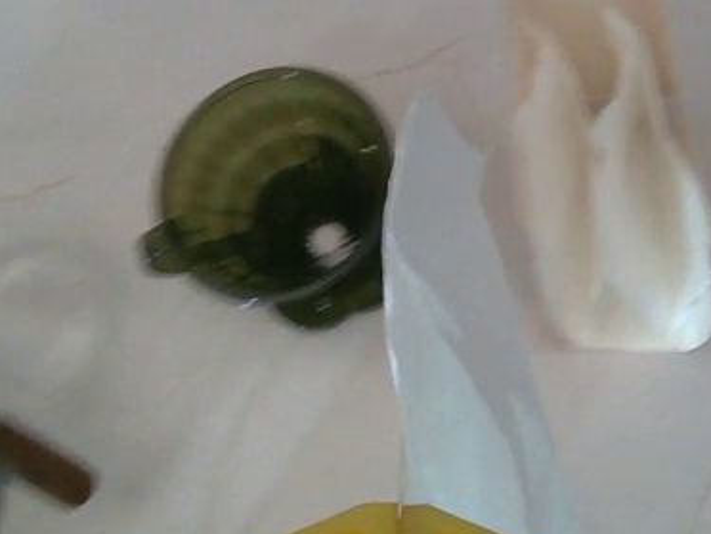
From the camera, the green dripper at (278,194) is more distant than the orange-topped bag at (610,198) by 103 mm.
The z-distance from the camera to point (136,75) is 452 mm.
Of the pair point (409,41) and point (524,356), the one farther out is point (409,41).
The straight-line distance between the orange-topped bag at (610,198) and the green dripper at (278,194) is 165 mm.
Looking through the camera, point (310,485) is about 360 mm away.
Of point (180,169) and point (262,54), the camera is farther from point (262,54).
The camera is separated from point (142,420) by 391 mm.
